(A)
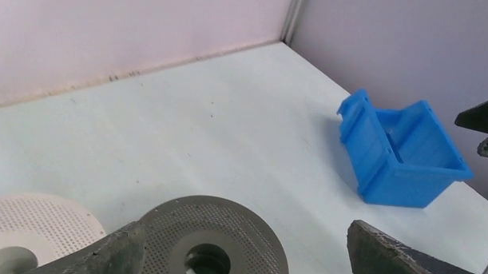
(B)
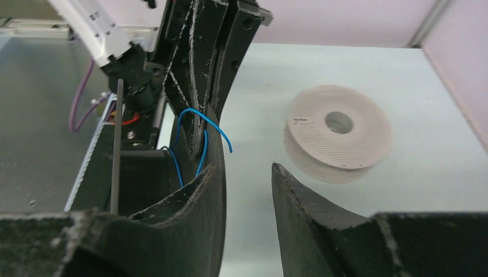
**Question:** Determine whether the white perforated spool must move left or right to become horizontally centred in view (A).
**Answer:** right

